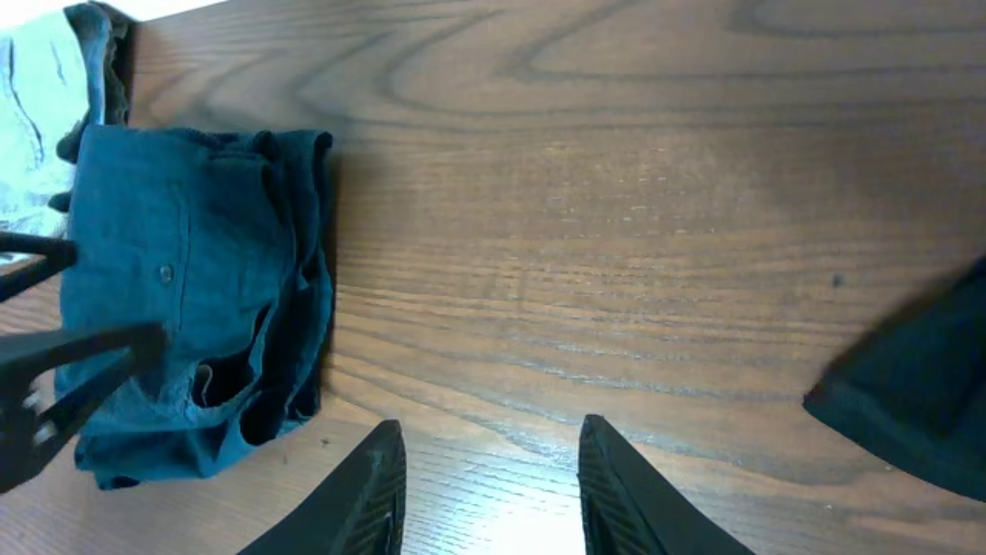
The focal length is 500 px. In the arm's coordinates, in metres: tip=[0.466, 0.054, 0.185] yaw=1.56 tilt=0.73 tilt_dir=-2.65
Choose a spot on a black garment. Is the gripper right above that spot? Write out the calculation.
Black garment: at (909, 403)
Going straight down, the gripper lands at: (631, 404)
Error right in the picture ≈ 0.118 m
Error up in the picture ≈ 0.005 m
Picture right, in the arm's axes = (cos(yaw), sin(yaw)) = (cos(1.56), sin(1.56)) = (0.011, 1.000)
Picture up, in the arm's axes = (-sin(yaw), cos(yaw)) = (-1.000, 0.011)
Move = error right · picture right + error up · picture up = 0.118 · (0.011, 1.000) + 0.005 · (-1.000, 0.011) = (-0.004, 0.118) m
New position = tip + move = (0.466, 0.054) + (-0.004, 0.118) = (0.462, 0.172) m
Distance to move = √((-0.004)² + 0.118²) = 0.118 m
Lined up (within 0.02 m)? 0.118 ≥ 0.02, so no
